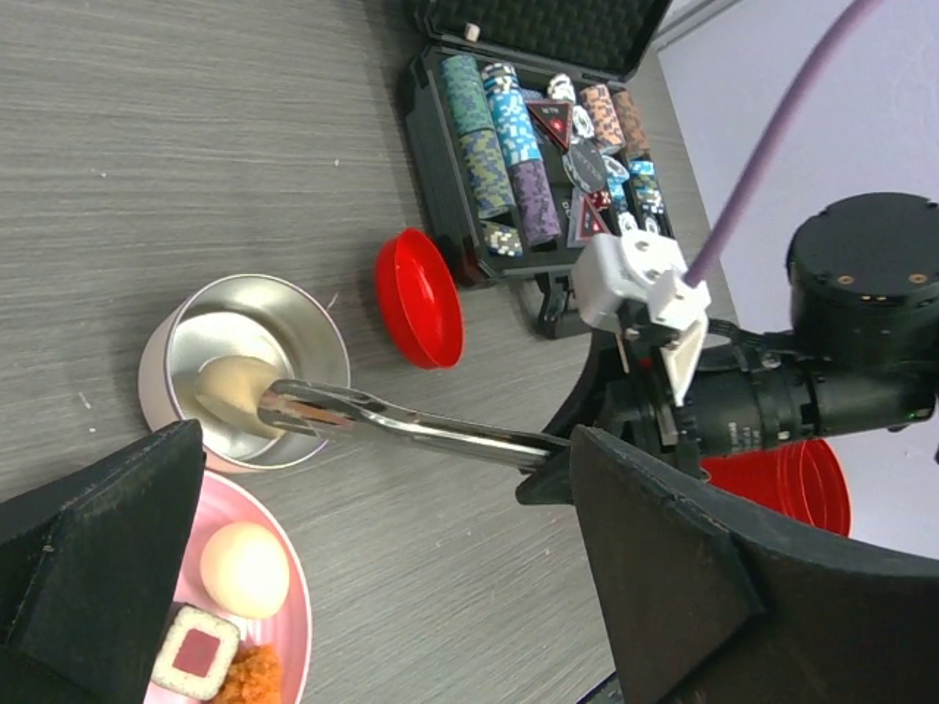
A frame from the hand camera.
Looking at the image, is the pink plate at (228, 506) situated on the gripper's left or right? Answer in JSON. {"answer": "left"}
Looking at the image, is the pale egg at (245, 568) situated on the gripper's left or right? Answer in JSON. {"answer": "left"}
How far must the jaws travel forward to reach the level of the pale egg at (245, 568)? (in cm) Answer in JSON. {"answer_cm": 5.6}
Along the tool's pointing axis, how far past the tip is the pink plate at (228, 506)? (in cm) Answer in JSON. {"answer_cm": 9.2}
